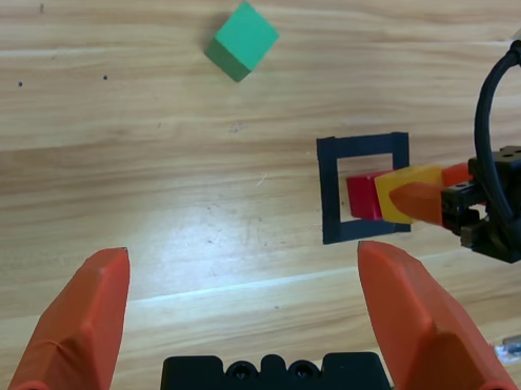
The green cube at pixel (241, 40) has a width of 5.3 cm.
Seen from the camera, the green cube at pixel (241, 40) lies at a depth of 32.8 cm.
